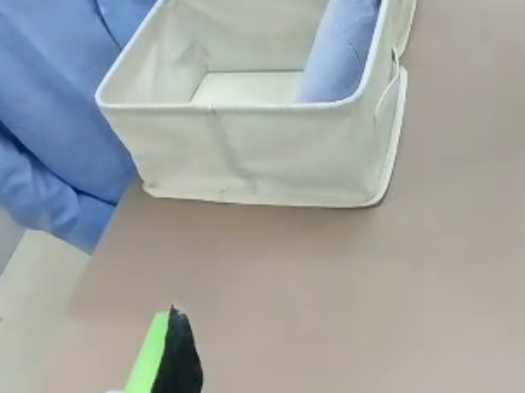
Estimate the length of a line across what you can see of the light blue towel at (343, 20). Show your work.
Real size ≈ 5.4 cm
Edges: (324, 14), (373, 29)
Apparent size = √((373 - 324)² + (29 - 14)²) = 51 px
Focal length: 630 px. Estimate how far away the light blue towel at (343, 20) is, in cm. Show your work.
Distance from the camera = focal length · real size / apparent size = 630 · 5.4 / 51 = 66.7 cm
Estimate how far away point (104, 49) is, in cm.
71.8
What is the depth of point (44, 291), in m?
1.817
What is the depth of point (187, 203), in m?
0.684
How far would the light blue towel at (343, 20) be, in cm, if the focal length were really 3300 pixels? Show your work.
Distance from the camera = focal length · real size / apparent size = 3300 · 5.4 / 51 = 349.4 cm
